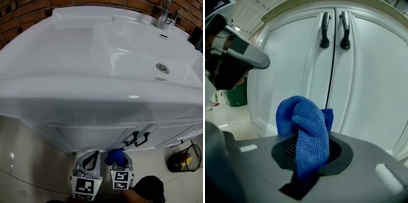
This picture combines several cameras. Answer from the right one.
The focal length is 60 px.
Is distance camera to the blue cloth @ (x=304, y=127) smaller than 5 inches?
Yes.
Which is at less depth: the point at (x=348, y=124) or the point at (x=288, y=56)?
The point at (x=348, y=124).
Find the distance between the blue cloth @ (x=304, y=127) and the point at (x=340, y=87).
3.1 inches.
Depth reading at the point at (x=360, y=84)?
2.8 inches.
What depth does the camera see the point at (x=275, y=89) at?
5.8 inches.
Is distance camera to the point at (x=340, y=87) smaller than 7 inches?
Yes.
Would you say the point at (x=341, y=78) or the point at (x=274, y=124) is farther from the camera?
The point at (x=274, y=124).
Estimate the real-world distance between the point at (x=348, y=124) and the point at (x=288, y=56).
7.6 inches.
